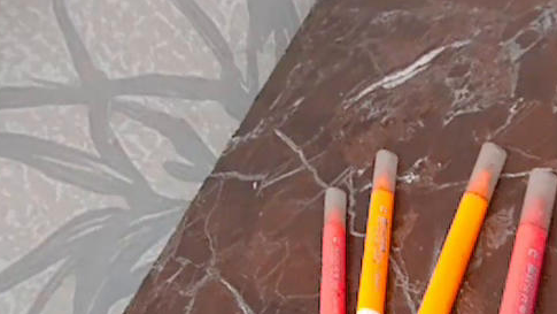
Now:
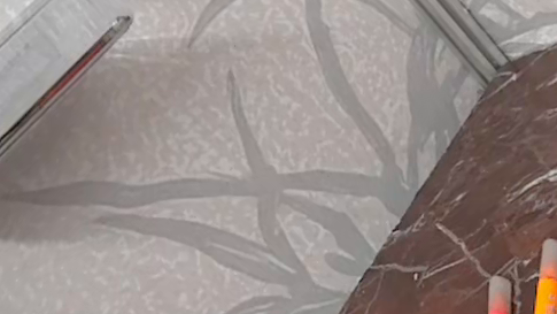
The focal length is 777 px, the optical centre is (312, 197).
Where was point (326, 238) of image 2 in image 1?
[164, 145]
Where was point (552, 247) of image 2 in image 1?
[385, 158]
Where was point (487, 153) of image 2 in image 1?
[325, 56]
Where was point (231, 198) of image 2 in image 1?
[58, 107]
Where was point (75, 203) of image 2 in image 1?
out of view
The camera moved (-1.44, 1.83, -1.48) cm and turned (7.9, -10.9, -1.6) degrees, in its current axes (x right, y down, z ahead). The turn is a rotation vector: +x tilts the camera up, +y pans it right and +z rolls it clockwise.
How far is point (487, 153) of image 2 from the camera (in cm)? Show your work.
Match in image 1: (325, 56)
Lens distortion: small, but non-square pixels can throw off triangulation
Depth ≈ 75.2 cm
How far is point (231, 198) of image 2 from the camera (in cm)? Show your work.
Match in image 1: (58, 107)
Lens distortion: small, but non-square pixels can throw off triangulation
Depth ≈ 79.4 cm
